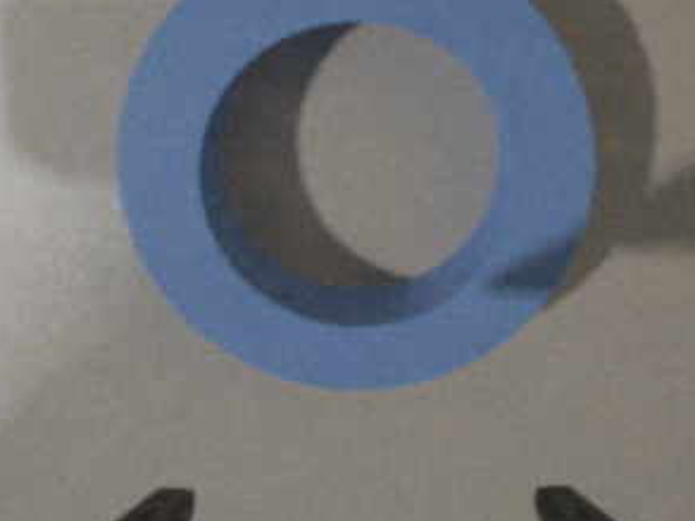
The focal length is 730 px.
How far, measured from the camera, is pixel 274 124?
0.640 ft

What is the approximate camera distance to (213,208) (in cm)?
18.8

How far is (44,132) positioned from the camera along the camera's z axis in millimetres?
198

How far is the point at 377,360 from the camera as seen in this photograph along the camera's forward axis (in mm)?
194

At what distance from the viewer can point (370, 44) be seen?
18.6 centimetres

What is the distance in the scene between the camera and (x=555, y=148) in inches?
6.70

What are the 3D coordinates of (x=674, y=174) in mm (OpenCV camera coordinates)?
(90, -24, 196)

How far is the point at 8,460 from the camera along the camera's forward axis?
0.239m

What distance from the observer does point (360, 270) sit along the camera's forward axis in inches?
8.27

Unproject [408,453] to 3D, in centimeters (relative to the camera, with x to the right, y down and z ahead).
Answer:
(2.0, 6.1, 23.4)

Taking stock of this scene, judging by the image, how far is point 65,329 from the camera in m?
0.221

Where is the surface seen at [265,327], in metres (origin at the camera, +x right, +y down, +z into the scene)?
(-0.021, 0.017, 0.191)
